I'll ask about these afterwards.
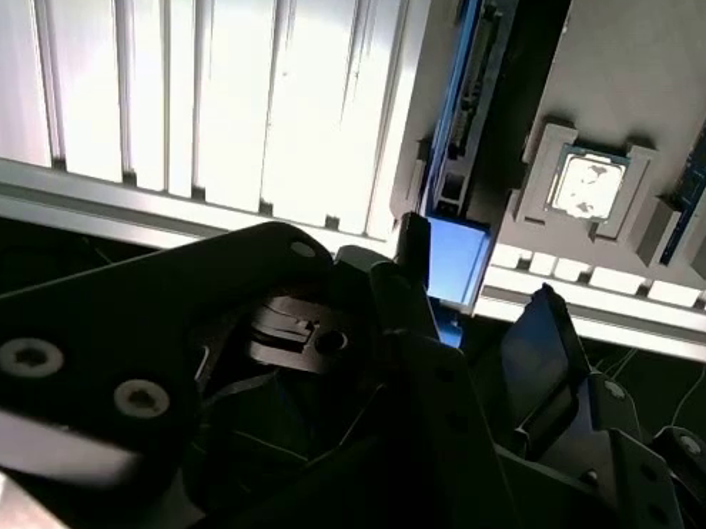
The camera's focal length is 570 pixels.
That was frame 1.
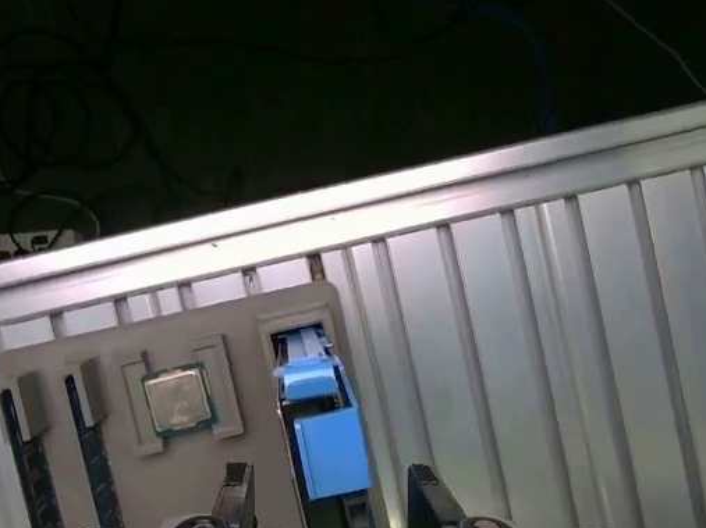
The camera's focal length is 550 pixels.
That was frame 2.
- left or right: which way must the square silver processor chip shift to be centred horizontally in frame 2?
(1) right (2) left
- 1
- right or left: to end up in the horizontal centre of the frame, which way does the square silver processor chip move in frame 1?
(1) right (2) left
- 2
